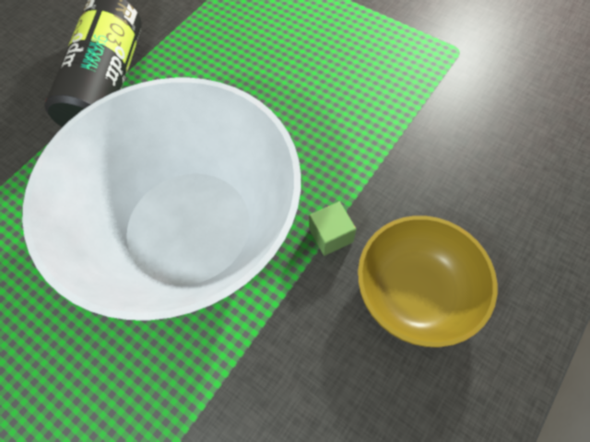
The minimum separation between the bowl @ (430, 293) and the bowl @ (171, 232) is 2.4 in.
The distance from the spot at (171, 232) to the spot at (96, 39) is 7.5 in.
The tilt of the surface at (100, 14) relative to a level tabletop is 11 degrees.
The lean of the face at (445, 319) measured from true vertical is 56 degrees.
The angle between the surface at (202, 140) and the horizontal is 59 degrees.
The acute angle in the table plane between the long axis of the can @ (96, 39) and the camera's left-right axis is 85 degrees.
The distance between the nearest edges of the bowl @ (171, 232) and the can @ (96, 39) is 1.6 in.
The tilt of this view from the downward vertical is 26 degrees.
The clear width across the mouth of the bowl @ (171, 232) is 7.1 in.
